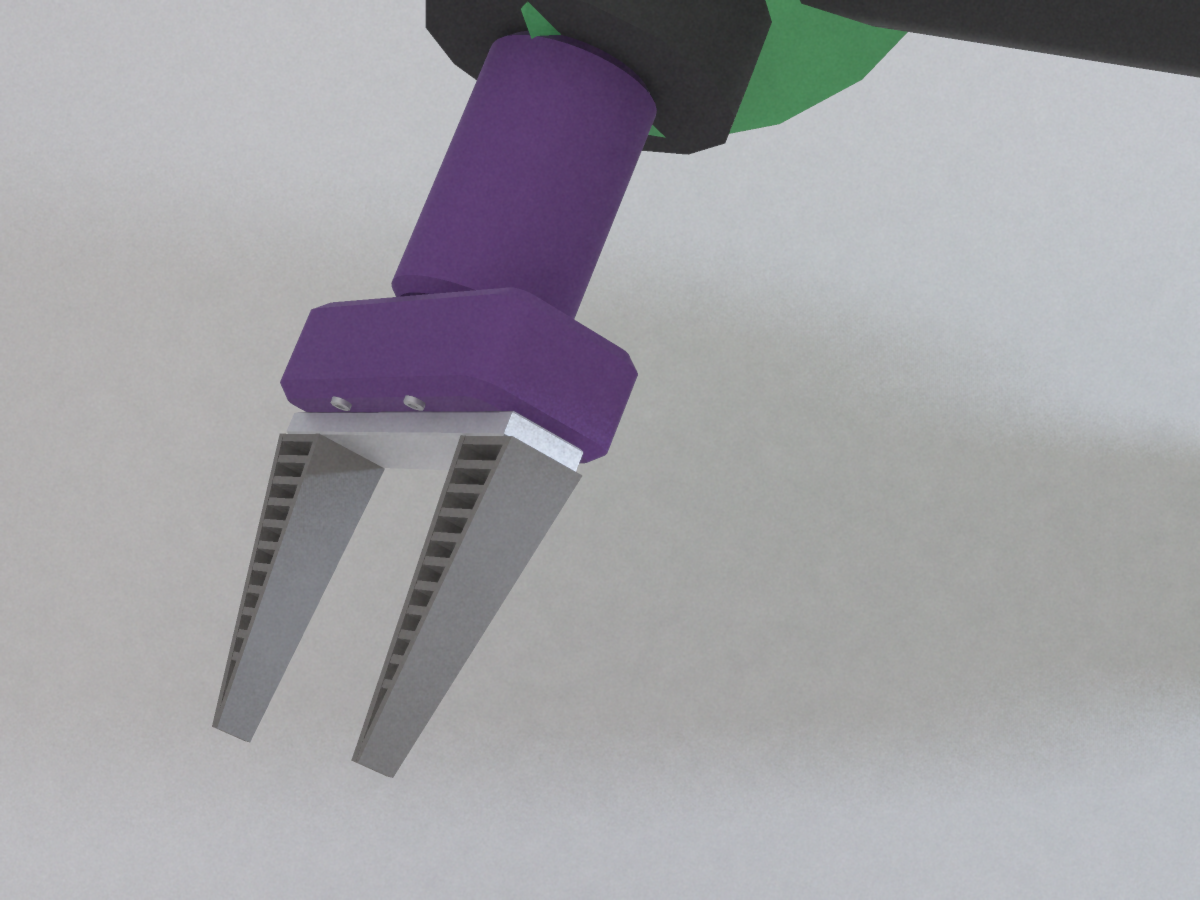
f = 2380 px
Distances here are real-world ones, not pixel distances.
Tell me the distance between point 390,496 and point 1059,43. A rough figure will do. 27 centimeters
Tell me the distance between point 588,167 and point 352,501. A rough figure will do. 10 centimeters
Tell me the distance between point 964,1 and point 397,479. A rough figure will do. 27 centimeters
In this picture, how far from the camera is point 352,501? A rough figure will do. 58 centimeters
What is the distance between the camera and point 964,1? A rough figure will do. 55 centimeters
In this picture, how far from the camera is point 286,503? A rough figure will do. 58 centimeters
